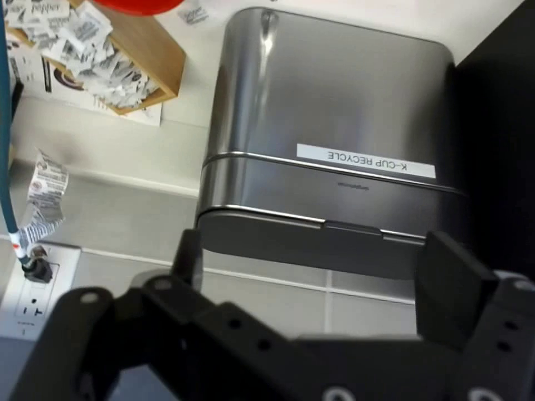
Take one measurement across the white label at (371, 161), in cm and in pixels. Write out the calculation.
Real span: about 11.9 cm
Endpoints: (297, 150), (435, 171)
Span in pixels = sqrt((435 - 297)^2 + (171 - 150)^2) = 140 px
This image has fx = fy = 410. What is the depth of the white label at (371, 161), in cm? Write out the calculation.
Depth = focal length * real span / span in pixels = 410 * 11.9 / 140 = 34.9 cm
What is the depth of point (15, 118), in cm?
54.1
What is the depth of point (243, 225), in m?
0.329
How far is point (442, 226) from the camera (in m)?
0.326
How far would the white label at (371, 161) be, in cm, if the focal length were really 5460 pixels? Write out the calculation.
Depth = focal length * real span / span in pixels = 5460 * 11.9 / 140 = 464.1 cm
